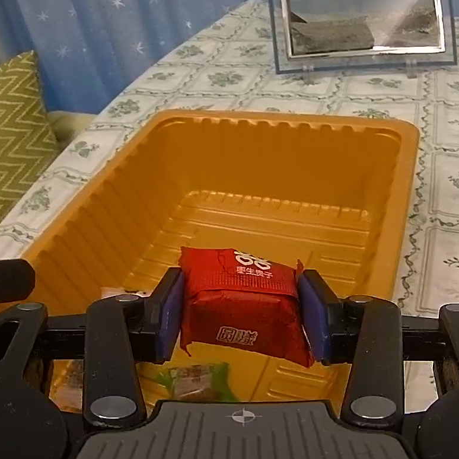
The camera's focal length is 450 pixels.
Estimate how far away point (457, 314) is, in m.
0.083
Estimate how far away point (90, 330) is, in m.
0.079
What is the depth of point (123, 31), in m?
0.937
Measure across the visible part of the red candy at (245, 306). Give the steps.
Real span ≈ 2.9 cm
Edges: (241, 348), (252, 256)
Span in the image = sqrt((252 - 241)^2 + (348 - 256)^2) = 93 px
